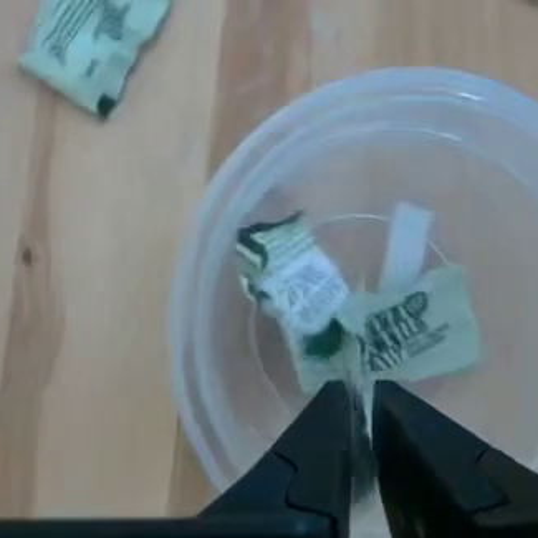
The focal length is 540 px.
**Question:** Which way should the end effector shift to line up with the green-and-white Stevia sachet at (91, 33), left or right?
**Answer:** Left

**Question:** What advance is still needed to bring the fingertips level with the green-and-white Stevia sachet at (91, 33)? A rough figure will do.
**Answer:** 6 cm

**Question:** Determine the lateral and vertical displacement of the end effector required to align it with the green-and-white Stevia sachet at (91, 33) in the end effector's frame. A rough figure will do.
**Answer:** Left: 7 cm, up: 7 cm

